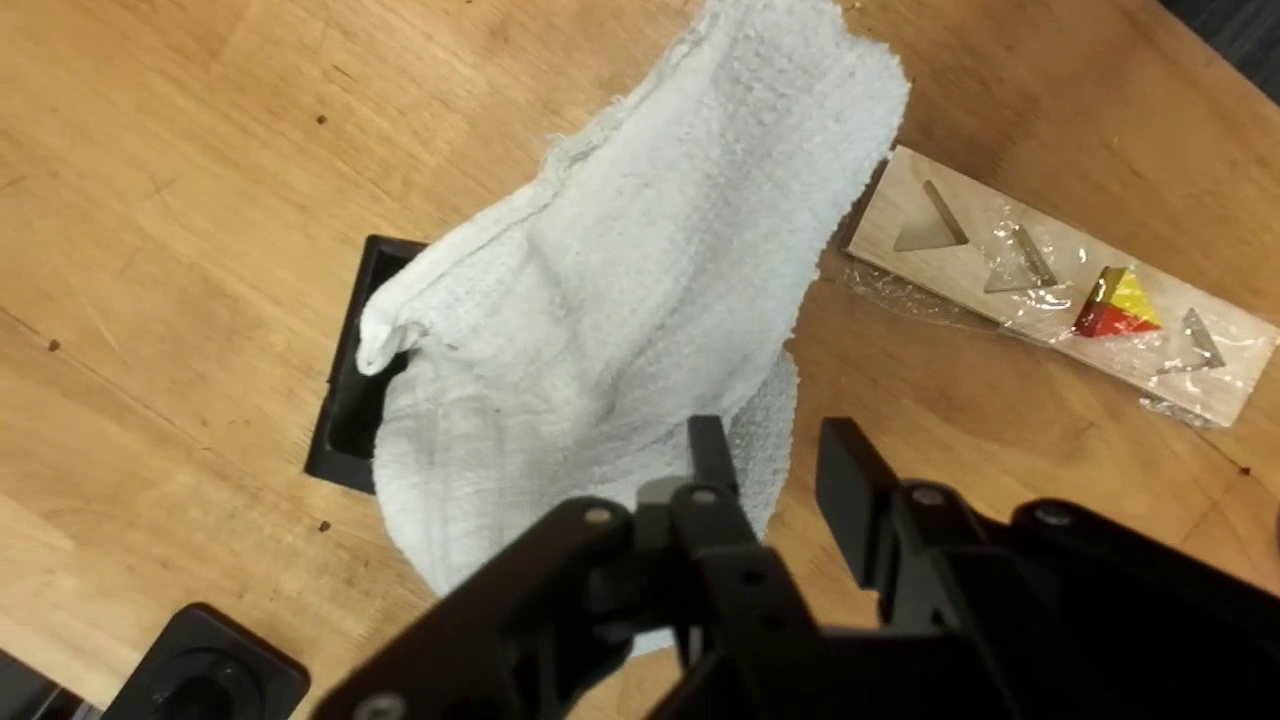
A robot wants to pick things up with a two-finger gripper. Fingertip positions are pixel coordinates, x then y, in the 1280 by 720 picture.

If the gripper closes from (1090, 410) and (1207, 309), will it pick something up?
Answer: No

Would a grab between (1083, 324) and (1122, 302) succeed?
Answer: No

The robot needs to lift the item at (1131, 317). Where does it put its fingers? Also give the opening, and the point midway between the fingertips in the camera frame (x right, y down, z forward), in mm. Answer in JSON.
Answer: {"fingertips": [[1090, 359], [1119, 245]], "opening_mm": 54, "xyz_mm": [216, -29, 343]}

